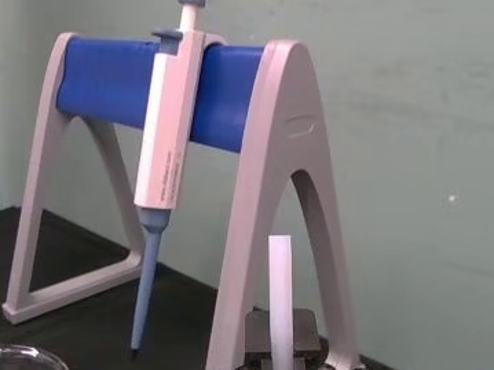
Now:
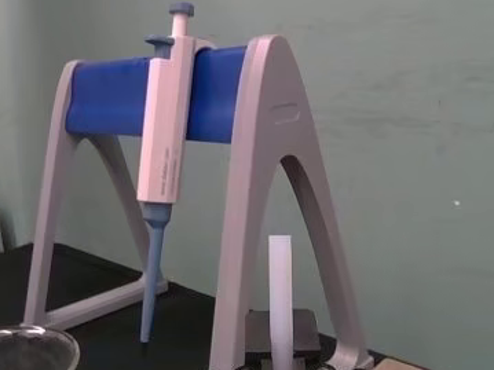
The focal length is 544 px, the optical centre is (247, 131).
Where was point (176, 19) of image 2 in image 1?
[186, 10]
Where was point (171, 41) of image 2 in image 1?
[179, 36]
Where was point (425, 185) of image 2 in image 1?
[422, 177]
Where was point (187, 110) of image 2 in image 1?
[193, 110]
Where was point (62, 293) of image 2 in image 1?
[46, 269]
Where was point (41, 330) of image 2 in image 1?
[34, 352]
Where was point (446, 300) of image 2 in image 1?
[431, 292]
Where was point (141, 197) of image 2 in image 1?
[138, 201]
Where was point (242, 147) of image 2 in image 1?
[253, 161]
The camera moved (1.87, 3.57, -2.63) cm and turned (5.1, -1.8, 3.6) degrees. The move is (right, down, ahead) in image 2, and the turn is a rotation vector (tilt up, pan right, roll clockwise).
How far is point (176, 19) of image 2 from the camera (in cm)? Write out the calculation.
In image 1: (186, 10)
Lens distortion: small
Without the rotation = (186, 10) rotated by (-5.1, 1.8, -3.6) degrees = (198, 64)
Shift in y = 64 - 19 = 45 px
Pixels from centre = 64 - 131 = -67 px
Depth = (focal length * move down - pixels from centre * move ahead) / shift = (544 * 3.57 - (-67) * (-2.63)) / 45 = (1942.08 - 176.21) / 45 = 1765.87 / 45 = 39.2 cm
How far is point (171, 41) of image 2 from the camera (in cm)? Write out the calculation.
In image 1: (179, 36)
Lens distortion: small
Without the rotation = (179, 36) rotated by (-5.1, 1.8, -3.6) degrees = (193, 89)
Shift in y = 89 - 41 = 48 px
Pixels from centre = 89 - 131 = -42 px
Depth = (focal length * move down - pixels from centre * move ahead) / shift = (544 * 3.57 - (-42) * (-2.63)) / 48 = (1942.08 - 110.46) / 48 = 1831.62 / 48 = 38.2 cm
